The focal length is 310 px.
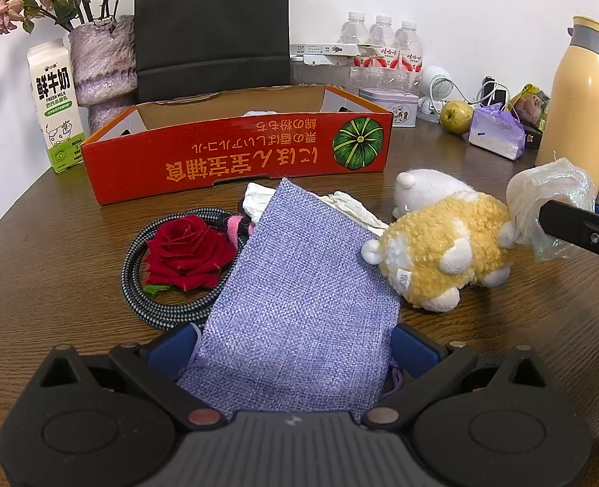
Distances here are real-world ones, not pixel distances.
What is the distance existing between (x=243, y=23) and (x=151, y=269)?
425 mm

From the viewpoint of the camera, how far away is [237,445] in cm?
4.8

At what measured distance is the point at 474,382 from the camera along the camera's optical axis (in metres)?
0.080

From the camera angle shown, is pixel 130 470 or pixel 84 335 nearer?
pixel 130 470

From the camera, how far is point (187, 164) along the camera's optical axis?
278 mm

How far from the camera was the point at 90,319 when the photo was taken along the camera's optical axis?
15.9 cm

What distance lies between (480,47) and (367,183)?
0.655 meters

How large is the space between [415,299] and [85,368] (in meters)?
0.158

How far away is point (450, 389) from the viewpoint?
0.232 feet

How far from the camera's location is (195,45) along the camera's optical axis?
39.2 centimetres

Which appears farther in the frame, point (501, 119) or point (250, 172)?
point (501, 119)

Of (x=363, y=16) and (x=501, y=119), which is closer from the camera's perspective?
(x=501, y=119)

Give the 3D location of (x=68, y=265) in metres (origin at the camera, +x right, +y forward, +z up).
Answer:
(-0.192, 0.200, -0.017)

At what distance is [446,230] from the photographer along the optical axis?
0.152 m

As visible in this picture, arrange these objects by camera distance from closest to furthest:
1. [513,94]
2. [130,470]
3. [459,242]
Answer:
[130,470] → [459,242] → [513,94]

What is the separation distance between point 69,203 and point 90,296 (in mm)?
196

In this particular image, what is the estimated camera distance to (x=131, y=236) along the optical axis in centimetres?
23.3

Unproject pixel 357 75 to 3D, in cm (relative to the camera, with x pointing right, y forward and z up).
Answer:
(11.6, 53.3, 33.3)

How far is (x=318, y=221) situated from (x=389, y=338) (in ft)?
0.258

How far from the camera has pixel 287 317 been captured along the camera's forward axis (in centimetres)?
14.8

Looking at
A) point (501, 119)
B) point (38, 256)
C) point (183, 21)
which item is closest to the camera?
point (38, 256)

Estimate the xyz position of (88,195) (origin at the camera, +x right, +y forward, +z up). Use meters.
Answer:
(-0.256, 0.304, 0.061)

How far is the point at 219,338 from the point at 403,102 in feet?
1.743
